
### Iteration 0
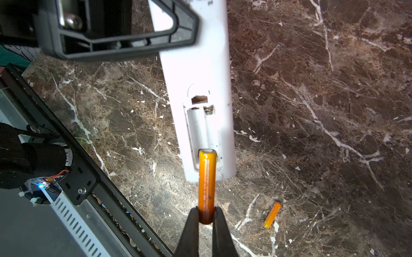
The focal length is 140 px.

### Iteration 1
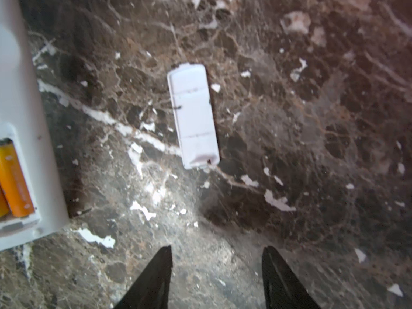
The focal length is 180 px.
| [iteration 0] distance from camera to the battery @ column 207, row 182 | 8.5 centimetres |
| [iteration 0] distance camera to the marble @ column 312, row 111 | 25.7 centimetres |
